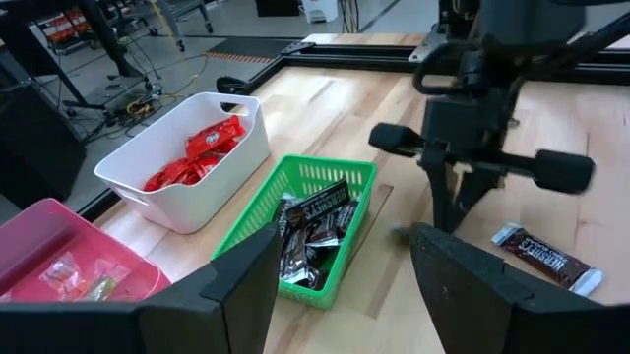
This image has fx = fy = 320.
The remaining forward travel before the fingers are even with the green basket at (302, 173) is 0.26 m.
The forward offset of the white bin at (180, 206) from the gripper's fingertips along the approach axis is 0.22 m.
Horizontally, the green basket is offset from the gripper to the left.
